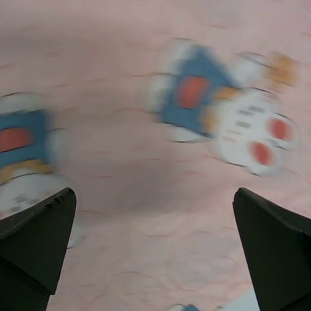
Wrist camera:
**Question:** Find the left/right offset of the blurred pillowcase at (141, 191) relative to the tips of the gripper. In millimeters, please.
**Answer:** 12 left

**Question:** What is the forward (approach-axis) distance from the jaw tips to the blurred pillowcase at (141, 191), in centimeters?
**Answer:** 3.9

